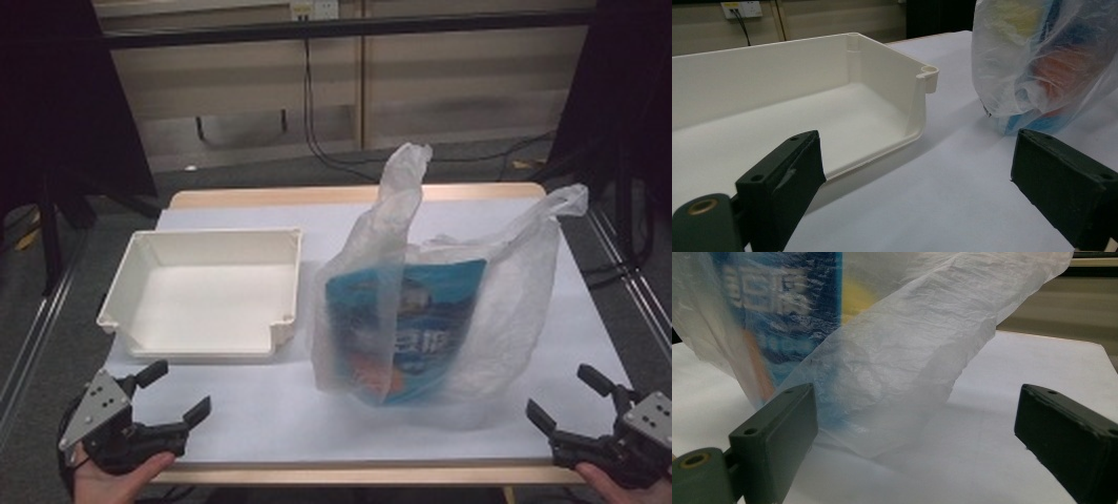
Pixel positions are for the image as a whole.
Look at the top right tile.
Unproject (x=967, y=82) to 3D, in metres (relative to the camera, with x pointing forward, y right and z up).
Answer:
(0.420, 0.132, 0.081)

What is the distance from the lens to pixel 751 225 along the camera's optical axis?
0.210 feet

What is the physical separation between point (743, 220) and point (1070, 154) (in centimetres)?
10.0

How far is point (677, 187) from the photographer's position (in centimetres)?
20.8

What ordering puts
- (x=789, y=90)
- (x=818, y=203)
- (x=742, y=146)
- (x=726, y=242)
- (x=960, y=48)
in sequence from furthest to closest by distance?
(x=960, y=48) > (x=789, y=90) > (x=742, y=146) > (x=818, y=203) > (x=726, y=242)

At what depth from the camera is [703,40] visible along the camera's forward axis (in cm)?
115.0

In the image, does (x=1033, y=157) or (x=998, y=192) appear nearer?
(x=1033, y=157)

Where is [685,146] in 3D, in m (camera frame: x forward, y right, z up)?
(0.252, -0.233, -0.023)

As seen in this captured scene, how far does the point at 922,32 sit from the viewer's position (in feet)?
5.022

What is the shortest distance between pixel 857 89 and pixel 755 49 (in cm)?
14.8

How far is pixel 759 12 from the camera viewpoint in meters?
1.213

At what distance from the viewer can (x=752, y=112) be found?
31.1 centimetres

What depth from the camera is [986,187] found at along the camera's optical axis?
22.3 cm

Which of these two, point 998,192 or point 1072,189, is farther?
point 998,192

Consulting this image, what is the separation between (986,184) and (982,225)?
4.7 centimetres

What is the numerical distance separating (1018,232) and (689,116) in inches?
14.81

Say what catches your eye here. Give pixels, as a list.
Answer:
- bag (1041, 58)

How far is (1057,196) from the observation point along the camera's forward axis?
7.3 cm
